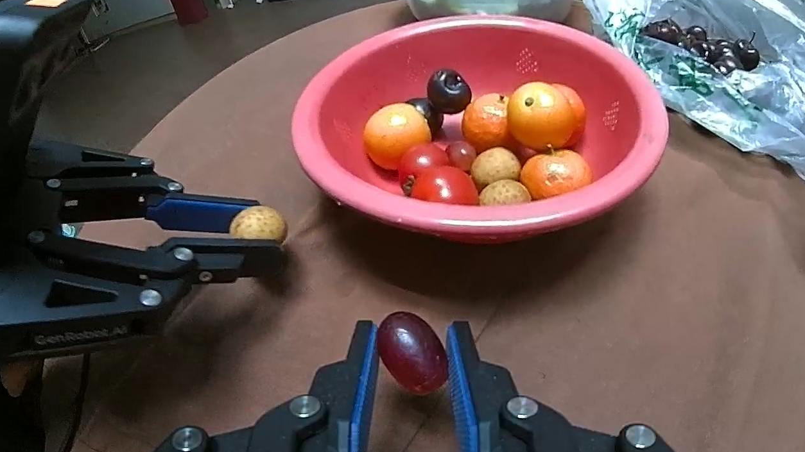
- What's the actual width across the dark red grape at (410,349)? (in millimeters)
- 18 millimeters
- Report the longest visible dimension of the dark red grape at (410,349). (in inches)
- 1.1 inches
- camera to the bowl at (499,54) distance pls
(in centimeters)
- 24.8 centimeters
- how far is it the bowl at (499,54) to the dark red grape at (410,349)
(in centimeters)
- 21.9 centimeters
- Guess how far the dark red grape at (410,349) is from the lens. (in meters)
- 0.111 meters
